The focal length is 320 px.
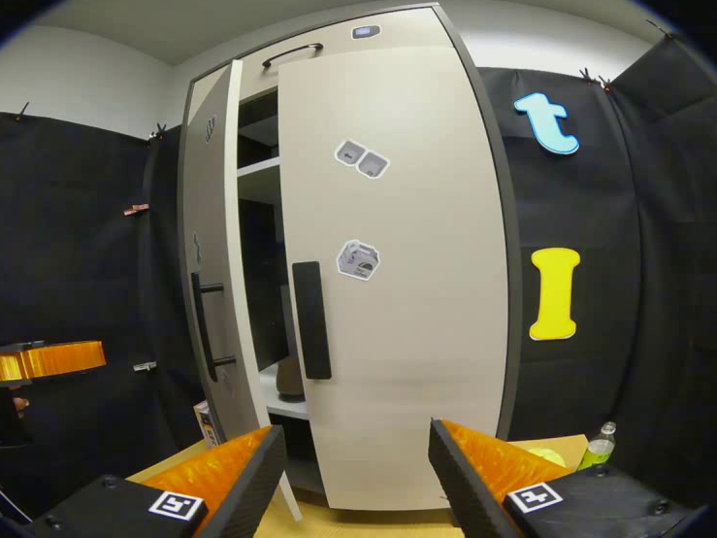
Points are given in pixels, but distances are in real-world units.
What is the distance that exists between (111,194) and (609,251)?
1834 mm

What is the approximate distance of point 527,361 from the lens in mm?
920

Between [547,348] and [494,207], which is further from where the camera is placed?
[547,348]

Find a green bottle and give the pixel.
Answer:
(601, 444)

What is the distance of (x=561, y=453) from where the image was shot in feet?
1.772

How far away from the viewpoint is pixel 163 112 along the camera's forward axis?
120.9 centimetres

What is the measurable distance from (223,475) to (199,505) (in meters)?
0.027

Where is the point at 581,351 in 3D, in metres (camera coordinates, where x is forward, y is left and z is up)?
(0.846, -0.791, -0.308)

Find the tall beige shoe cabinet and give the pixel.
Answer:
(345, 29)

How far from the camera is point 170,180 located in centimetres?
106.7

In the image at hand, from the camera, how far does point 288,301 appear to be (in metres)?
0.779

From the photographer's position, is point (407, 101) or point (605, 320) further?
point (605, 320)

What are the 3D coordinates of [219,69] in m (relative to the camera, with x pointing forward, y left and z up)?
(0.490, 0.294, 0.504)

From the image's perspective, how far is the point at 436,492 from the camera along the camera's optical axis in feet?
1.155

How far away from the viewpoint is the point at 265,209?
744mm

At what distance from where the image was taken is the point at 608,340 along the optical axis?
803 millimetres

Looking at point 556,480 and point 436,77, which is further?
point 436,77

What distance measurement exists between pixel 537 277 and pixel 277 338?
82.4 centimetres

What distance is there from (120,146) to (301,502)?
1.544 metres
